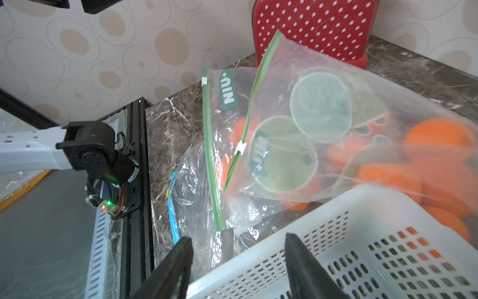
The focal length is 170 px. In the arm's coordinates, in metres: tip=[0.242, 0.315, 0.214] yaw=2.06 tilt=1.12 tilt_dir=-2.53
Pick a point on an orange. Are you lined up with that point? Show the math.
Orange: at (389, 175)
Where the gripper would land if lowered vertically: (261, 261)
Error right in the picture ~ 0.176 m
Error up in the picture ~ 0.093 m
Picture right, in the arm's axes = (cos(yaw), sin(yaw)) = (cos(2.06), sin(2.06)) = (-0.470, 0.883)
Picture up, in the arm's axes = (-sin(yaw), cos(yaw)) = (-0.883, -0.470)
Move = error right * picture right + error up * picture up = 0.176 * (-0.470, 0.883) + 0.093 * (-0.883, -0.470) = (-0.165, 0.112) m
New position = tip + move = (0.242, 0.315) + (-0.165, 0.112) = (0.077, 0.427) m
Distance to move = sqrt((-0.165)**2 + 0.112**2) = 0.199 m
Lined up (within 0.02 m)? 0.199 >= 0.02, so no
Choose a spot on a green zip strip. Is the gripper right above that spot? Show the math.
Green zip strip: at (206, 105)
Where the gripper would land if lowered vertically: (261, 261)
Error right in the picture ~ -0.074 m
Error up in the picture ~ 0.208 m
Picture right, in the arm's axes = (cos(yaw), sin(yaw)) = (cos(2.06), sin(2.06)) = (-0.470, 0.883)
Picture up, in the arm's axes = (-sin(yaw), cos(yaw)) = (-0.883, -0.470)
Move = error right * picture right + error up * picture up = -0.074 * (-0.470, 0.883) + 0.208 * (-0.883, -0.470) = (-0.149, -0.163) m
New position = tip + move = (0.242, 0.315) + (-0.149, -0.163) = (0.093, 0.152) m
Distance to move = sqrt((-0.149)**2 + (-0.163)**2) = 0.221 m
Lined up (within 0.02 m)? 0.221 >= 0.02, so no
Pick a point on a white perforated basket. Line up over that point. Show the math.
White perforated basket: at (384, 249)
Where the gripper would land if lowered vertically: (261, 261)
Error right in the picture ~ 0.144 m
Error up in the picture ~ 0.014 m
Picture right, in the arm's axes = (cos(yaw), sin(yaw)) = (cos(2.06), sin(2.06)) = (-0.470, 0.883)
Picture up, in the arm's axes = (-sin(yaw), cos(yaw)) = (-0.883, -0.470)
Move = error right * picture right + error up * picture up = 0.144 * (-0.470, 0.883) + 0.014 * (-0.883, -0.470) = (-0.080, 0.121) m
New position = tip + move = (0.242, 0.315) + (-0.080, 0.121) = (0.162, 0.436) m
Distance to move = sqrt((-0.080)**2 + 0.121**2) = 0.145 m
Already lined up (within 0.02 m)? 0.145 >= 0.02, so no
